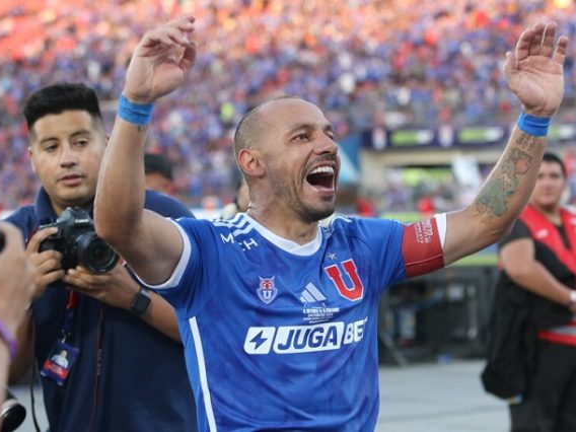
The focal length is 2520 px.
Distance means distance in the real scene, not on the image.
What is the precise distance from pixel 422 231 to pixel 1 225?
3.60 m

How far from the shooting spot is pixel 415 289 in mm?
29825

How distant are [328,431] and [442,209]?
111ft

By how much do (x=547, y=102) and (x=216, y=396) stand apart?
1550 mm

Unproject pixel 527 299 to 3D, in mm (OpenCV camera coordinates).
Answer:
(1418, 495, 14896)

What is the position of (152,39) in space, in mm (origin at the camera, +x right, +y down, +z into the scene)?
(-379, -496, 7059)

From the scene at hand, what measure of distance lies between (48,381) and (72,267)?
79 cm

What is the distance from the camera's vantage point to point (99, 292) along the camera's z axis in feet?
27.5

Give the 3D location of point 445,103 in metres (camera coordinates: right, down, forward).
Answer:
(4.72, -3.36, 75.49)

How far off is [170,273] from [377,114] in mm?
67868

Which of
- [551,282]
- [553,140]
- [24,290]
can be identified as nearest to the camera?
[24,290]

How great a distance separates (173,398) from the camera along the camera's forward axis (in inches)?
348

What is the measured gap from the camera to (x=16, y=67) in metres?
78.1

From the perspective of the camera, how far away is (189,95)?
73.6 meters

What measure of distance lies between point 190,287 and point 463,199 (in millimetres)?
46259

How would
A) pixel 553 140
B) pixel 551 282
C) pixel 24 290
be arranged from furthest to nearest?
1. pixel 553 140
2. pixel 551 282
3. pixel 24 290

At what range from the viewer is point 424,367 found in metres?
28.8

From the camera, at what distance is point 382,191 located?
6315cm

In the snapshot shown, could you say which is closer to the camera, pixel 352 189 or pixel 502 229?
pixel 502 229

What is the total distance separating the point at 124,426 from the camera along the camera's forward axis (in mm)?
8650

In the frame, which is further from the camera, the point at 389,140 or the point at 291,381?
the point at 389,140

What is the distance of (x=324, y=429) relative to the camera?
24.2 ft

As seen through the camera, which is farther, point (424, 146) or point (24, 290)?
point (424, 146)
